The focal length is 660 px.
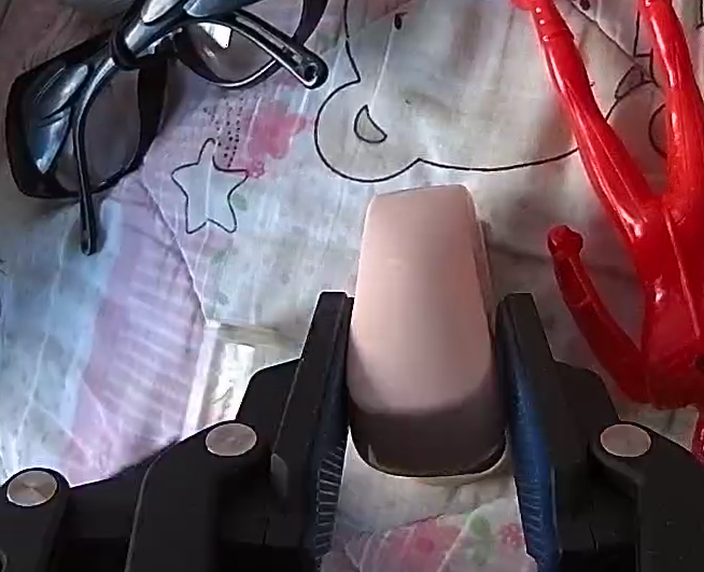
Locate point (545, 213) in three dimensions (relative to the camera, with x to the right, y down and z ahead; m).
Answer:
(0.041, -0.015, 0.136)

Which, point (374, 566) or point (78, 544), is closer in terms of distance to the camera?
point (78, 544)

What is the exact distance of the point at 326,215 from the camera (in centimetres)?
16.4

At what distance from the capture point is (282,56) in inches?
6.18

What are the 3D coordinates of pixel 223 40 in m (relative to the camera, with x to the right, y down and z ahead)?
(-0.039, -0.071, 0.184)

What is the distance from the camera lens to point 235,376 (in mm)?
172

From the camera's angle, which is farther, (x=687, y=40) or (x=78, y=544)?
(x=687, y=40)

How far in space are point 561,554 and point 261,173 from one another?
130mm

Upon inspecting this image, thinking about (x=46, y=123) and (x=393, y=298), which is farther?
(x=46, y=123)

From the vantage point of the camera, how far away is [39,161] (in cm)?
20.5

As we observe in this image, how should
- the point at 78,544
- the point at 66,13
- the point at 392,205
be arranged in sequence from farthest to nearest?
the point at 66,13 → the point at 392,205 → the point at 78,544

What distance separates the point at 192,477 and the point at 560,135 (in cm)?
10.3

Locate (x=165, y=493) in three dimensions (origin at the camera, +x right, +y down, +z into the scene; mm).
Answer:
(-23, 26, 77)

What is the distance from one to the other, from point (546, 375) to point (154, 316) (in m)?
0.13

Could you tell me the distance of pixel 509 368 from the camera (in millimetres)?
102

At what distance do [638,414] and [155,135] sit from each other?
159 mm

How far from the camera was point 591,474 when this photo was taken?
0.08m

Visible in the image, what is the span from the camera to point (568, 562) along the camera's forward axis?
0.234ft

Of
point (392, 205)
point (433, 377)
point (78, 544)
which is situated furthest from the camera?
point (392, 205)

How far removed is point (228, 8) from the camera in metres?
0.15

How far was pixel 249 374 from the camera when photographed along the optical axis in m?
0.17

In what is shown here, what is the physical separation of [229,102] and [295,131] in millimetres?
25
